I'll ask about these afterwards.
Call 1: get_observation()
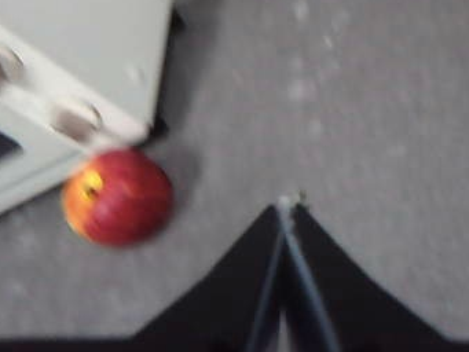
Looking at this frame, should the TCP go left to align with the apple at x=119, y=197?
yes
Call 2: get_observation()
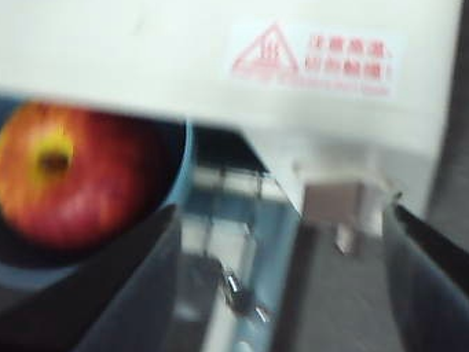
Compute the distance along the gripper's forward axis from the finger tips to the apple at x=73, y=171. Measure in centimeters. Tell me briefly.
About 11.4 cm along the axis.
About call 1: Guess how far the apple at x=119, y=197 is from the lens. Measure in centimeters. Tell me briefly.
Depth: 43.6 cm.
